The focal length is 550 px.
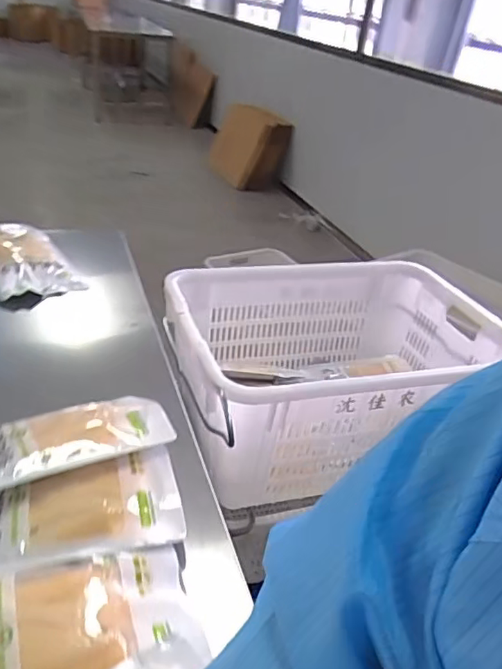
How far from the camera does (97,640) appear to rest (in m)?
0.422

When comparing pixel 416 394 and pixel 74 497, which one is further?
pixel 416 394

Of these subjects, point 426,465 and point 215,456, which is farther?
point 215,456

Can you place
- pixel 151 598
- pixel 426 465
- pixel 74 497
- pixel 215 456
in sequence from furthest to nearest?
pixel 215 456 > pixel 74 497 > pixel 151 598 > pixel 426 465

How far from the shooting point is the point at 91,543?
0.500 meters

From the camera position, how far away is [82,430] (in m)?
0.619

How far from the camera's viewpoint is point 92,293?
1427 mm

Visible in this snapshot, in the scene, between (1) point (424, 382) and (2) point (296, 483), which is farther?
(2) point (296, 483)

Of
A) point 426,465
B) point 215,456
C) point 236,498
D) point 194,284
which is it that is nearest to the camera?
point 426,465

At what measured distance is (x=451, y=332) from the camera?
1.207 m

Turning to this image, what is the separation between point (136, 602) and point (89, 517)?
0.327 feet

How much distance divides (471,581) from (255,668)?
0.487 feet

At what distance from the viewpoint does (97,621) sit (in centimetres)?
43.1

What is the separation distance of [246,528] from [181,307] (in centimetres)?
40.3

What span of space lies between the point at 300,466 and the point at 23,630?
2.085ft

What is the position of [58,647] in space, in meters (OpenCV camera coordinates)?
(-0.152, 0.248, 0.412)

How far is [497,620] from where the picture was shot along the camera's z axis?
0.649ft

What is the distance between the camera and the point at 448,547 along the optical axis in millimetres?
221

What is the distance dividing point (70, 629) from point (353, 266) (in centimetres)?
100.2

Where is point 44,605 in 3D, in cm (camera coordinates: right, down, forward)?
(-17.4, 22.9, 44.2)

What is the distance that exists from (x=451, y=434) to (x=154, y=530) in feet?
1.172

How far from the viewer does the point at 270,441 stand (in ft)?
2.811

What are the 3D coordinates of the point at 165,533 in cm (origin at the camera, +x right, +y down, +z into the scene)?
(-8.3, 19.4, 52.2)
